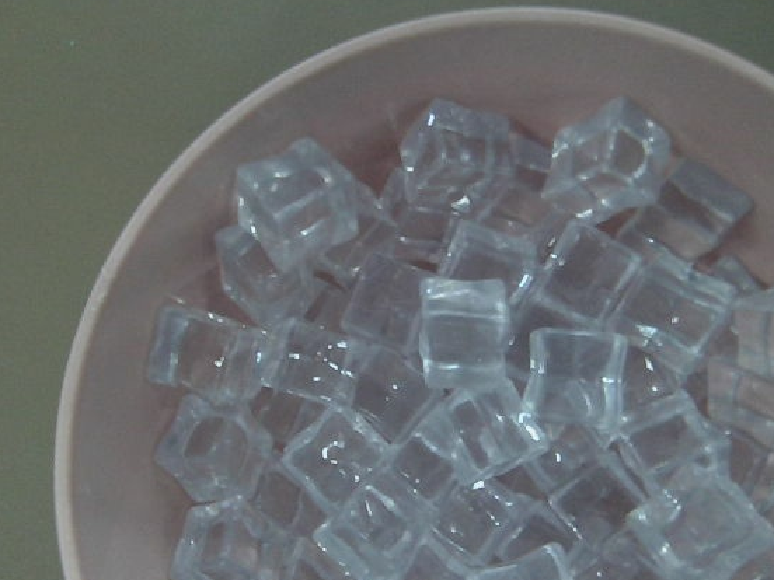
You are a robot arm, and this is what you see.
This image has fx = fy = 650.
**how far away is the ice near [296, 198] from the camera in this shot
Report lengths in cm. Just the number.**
16

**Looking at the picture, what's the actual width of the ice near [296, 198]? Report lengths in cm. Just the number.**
3

